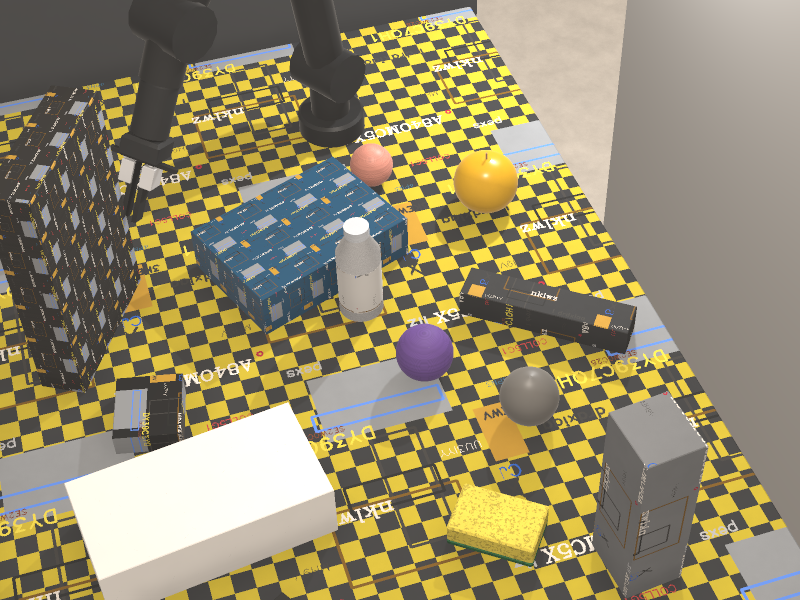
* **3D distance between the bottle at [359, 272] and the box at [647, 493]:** 0.5 meters
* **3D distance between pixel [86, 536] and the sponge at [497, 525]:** 0.4 meters
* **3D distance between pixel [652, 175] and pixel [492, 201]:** 0.6 meters
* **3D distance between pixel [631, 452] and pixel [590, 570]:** 0.2 meters
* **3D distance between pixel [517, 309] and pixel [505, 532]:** 0.3 meters
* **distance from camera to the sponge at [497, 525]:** 1.4 meters
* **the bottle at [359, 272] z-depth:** 1.6 meters
